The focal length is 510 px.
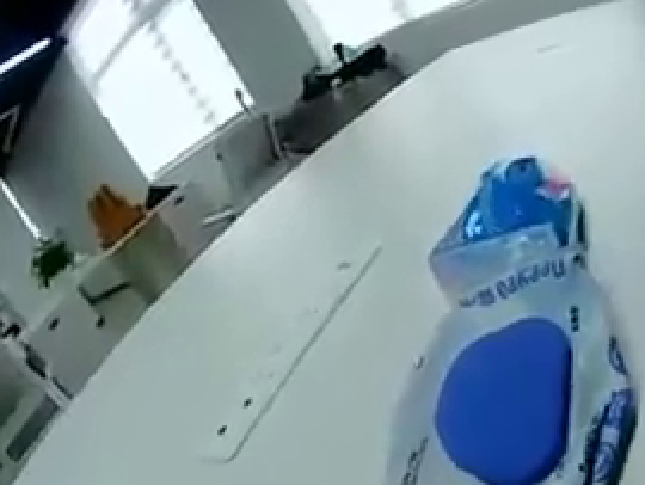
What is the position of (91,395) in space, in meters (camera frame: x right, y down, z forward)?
(-0.416, 0.239, 0.797)

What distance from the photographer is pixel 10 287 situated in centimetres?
489.4

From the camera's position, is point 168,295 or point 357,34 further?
point 357,34

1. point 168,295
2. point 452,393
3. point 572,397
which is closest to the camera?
point 572,397

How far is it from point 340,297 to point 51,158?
5967 mm

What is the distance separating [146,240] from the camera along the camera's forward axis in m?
3.40

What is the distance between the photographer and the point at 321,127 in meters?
2.79

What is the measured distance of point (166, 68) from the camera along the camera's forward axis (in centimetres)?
390.5

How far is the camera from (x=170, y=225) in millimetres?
3420

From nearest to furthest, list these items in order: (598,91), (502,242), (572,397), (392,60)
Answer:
(572,397)
(502,242)
(598,91)
(392,60)

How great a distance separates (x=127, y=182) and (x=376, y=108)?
157.89 inches

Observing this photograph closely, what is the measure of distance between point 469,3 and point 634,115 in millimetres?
2077

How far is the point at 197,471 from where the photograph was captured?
40.9 centimetres

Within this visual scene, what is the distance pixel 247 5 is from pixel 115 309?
7.376ft

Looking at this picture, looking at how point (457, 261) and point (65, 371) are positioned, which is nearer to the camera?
point (457, 261)

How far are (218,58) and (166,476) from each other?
11.736 ft

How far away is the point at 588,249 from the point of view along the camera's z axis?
0.35 metres

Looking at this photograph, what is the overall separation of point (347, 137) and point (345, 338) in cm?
91.4

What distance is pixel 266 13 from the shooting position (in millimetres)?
3050

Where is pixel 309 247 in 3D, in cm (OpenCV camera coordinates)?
(-1.9, 0.7, 71.6)

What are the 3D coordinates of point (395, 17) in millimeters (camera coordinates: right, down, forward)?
(333, -1263, 2625)

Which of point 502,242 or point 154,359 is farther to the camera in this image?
point 154,359

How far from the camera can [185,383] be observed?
22.90 inches
